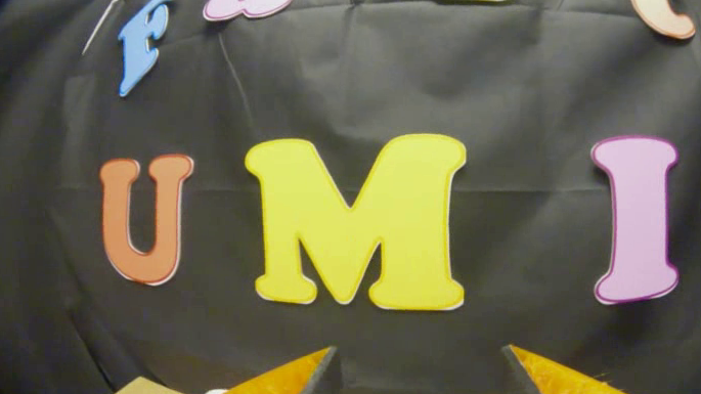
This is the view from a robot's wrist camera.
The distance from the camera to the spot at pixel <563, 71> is 41.1 cm.
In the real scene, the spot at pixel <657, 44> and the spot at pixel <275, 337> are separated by 93.3 cm, point to point.
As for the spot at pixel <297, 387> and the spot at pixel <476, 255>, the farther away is the spot at pixel <476, 255>.
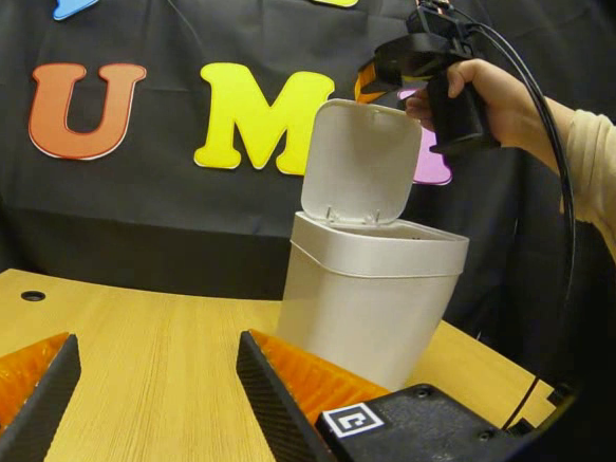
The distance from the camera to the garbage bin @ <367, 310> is 33.1 cm.
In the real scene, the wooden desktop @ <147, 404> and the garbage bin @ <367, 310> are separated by 26.7 cm, point to point.
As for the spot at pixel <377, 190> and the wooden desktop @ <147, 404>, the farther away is the spot at pixel <377, 190>.
